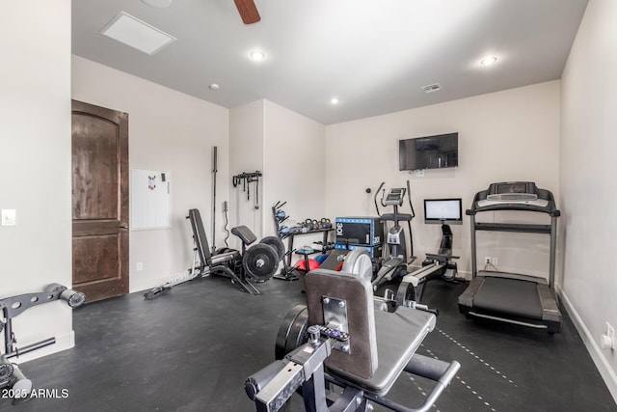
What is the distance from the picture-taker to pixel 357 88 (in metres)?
4.36

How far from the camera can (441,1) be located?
2.50 m

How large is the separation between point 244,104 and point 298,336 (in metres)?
4.57

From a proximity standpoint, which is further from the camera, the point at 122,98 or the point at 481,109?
the point at 481,109

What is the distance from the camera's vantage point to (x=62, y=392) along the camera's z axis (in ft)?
6.16

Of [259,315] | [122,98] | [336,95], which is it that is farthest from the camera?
[336,95]

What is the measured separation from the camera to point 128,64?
145 inches

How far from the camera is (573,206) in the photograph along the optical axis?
3160 millimetres

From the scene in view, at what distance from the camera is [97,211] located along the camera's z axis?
365 centimetres

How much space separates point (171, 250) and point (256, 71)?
9.91 feet

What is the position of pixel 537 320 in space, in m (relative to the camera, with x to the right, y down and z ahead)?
(2.14, 1.07, 2.61)

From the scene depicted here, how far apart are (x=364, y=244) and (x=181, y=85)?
3.98m

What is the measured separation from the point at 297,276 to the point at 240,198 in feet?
5.73

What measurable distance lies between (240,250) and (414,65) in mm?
3903

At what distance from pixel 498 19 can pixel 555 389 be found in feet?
10.5

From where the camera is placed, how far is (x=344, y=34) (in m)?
2.97

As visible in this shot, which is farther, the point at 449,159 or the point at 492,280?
the point at 449,159

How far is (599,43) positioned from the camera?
2.29 meters

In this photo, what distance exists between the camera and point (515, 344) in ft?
8.23

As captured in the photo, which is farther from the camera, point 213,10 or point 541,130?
point 541,130

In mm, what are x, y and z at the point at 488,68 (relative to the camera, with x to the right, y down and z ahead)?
(2393, -1835, 3721)

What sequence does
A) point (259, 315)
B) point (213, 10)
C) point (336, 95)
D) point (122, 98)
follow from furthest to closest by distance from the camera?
point (336, 95), point (122, 98), point (259, 315), point (213, 10)

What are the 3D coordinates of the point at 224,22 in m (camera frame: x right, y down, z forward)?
(-0.85, -1.84, 2.81)
